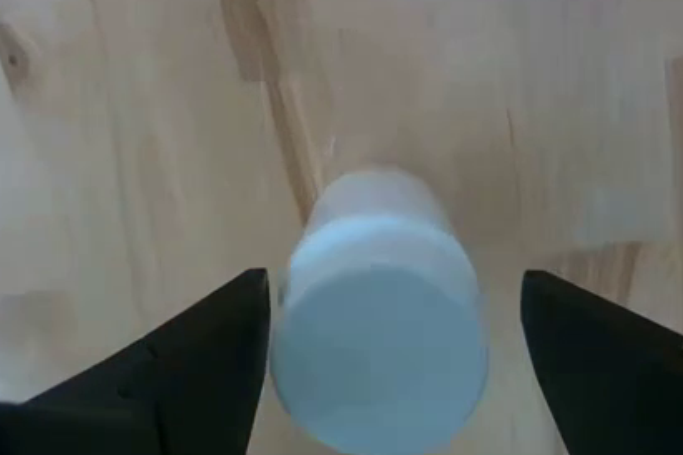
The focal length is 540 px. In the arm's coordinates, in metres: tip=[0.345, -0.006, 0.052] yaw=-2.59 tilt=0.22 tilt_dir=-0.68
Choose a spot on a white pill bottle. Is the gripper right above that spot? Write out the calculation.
White pill bottle: pixel (378, 318)
Spot straight below the gripper: (398, 293)
Error right in the picture: about -0.005 m
Error up in the picture: about 0.004 m
Picture right, in the arm's axes = (cos(yaw), sin(yaw)) = (cos(-2.59), sin(-2.59)) = (-0.852, -0.524)
Picture up, in the arm's axes = (-sin(yaw), cos(yaw)) = (0.524, -0.852)
Move = error right * picture right + error up * picture up = -0.005 * (-0.852, -0.524) + 0.004 * (0.524, -0.852) = (0.006, -0.001) m
Target = tip + move = (0.345, -0.006) + (0.006, -0.001) = (0.351, -0.007) m
Length of the move = sqrt(0.006^2 + (-0.001)^2) = 0.006 m
Lined up (within 0.02 m)? 0.006 < 0.02, so yes
